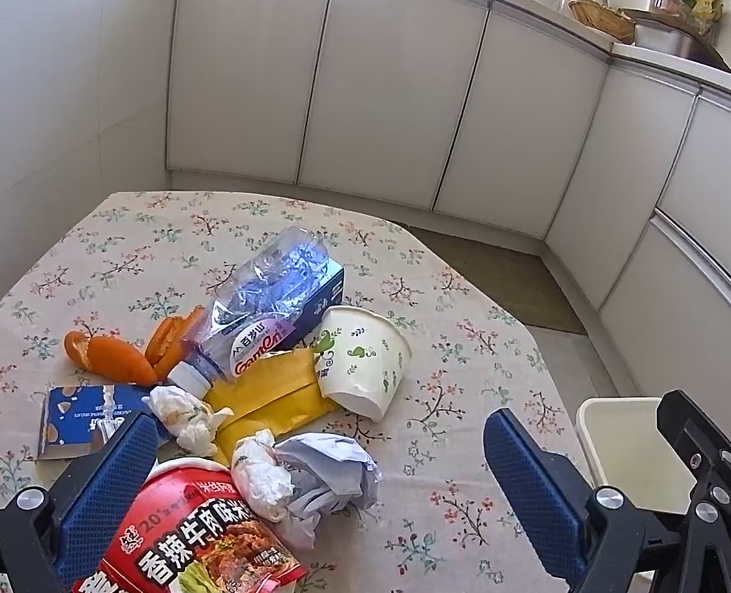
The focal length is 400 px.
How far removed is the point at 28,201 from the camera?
1.507 feet

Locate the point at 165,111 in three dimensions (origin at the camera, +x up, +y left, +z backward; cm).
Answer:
(51.5, 53.3, -91.8)

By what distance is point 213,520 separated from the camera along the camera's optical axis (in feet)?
0.522

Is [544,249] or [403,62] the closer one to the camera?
[403,62]

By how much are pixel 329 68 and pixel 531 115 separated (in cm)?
56.6

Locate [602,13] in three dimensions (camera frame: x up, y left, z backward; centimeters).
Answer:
(83.3, -73.5, -81.3)

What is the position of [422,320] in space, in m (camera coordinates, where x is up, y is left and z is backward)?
(-0.026, -0.063, -0.441)

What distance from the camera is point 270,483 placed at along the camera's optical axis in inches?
7.54

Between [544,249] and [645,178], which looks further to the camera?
[544,249]

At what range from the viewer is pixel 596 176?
0.968 metres

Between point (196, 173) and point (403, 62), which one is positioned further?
point (196, 173)

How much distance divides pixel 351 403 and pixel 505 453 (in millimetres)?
210

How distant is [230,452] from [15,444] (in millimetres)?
174

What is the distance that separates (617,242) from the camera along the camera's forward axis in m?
0.875

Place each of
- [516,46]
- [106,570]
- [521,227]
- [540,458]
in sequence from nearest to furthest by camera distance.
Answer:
[540,458] < [106,570] < [516,46] < [521,227]

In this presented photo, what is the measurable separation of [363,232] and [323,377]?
29.4 centimetres

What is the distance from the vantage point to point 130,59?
655 mm

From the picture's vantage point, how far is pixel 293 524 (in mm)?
193

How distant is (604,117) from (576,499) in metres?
1.208

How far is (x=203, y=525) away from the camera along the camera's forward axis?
151 millimetres

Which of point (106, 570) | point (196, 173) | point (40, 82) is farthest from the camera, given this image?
point (196, 173)

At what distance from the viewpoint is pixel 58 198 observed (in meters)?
0.543

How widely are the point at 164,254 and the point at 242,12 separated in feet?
2.514
